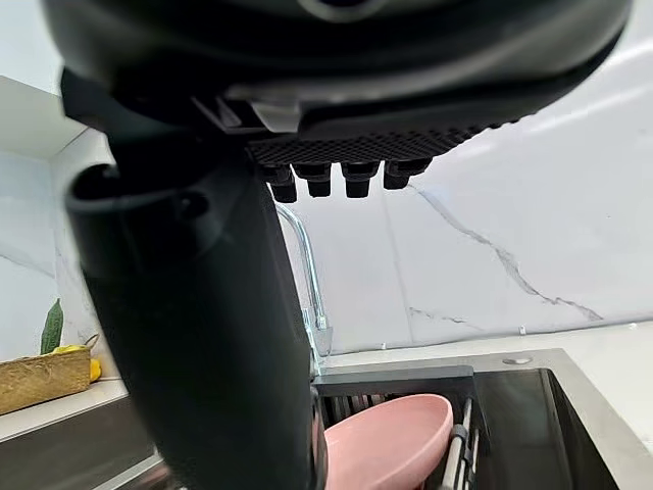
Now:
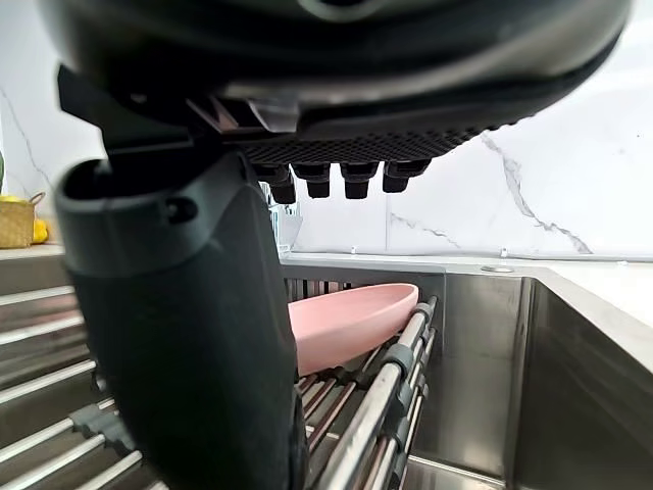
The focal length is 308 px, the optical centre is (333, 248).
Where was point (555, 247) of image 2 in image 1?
[567, 319]
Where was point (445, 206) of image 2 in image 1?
[457, 296]
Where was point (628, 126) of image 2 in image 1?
[593, 205]
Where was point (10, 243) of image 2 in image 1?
[72, 389]
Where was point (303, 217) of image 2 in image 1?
[333, 327]
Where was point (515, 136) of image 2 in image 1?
[500, 228]
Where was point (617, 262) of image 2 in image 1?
[628, 325]
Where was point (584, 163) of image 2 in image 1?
[566, 242]
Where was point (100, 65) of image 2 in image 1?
on the gripper
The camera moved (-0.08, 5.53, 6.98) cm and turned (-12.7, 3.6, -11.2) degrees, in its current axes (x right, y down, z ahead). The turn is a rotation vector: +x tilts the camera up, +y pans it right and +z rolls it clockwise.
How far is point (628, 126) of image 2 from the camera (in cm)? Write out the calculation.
In image 1: (593, 205)
Lens distortion: small
With the camera's turn undone = (593, 205) rotated by (12.7, -3.6, 11.2) degrees = (580, 187)
Disparity in y = 187 - 126 = 61 px
Pixels from centre = 187 - 248 = -61 px
Depth = (focal length × move down - pixels from centre × move ahead) / disparity = (308 × 5.53 - (-61) × 6.98) / 61 = (1703.24 - (-425.78)) / 61 = 2129.02 / 61 = 34.9 cm
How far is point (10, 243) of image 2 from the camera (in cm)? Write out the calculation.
In image 1: (72, 389)
Lens distortion: too large to triangulate
Depth by eye ≈ 71.8 cm
